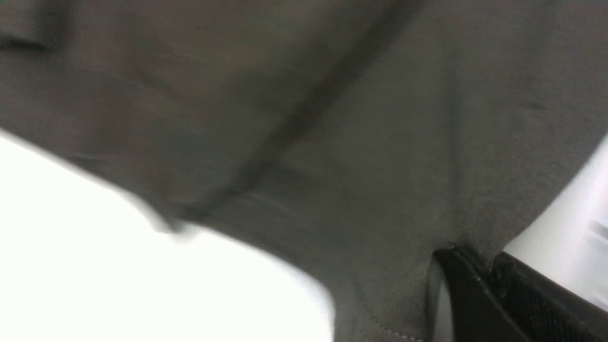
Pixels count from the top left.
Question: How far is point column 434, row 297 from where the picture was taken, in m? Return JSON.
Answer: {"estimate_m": 0.112}

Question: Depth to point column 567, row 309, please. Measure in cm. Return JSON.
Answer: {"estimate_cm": 8.2}

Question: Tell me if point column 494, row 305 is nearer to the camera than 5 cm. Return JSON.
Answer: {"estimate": false}

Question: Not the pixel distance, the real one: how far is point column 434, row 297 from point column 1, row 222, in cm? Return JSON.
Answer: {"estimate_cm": 28.3}

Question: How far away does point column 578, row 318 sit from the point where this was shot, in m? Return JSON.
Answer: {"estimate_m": 0.079}

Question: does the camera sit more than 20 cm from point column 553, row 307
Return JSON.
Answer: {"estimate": false}

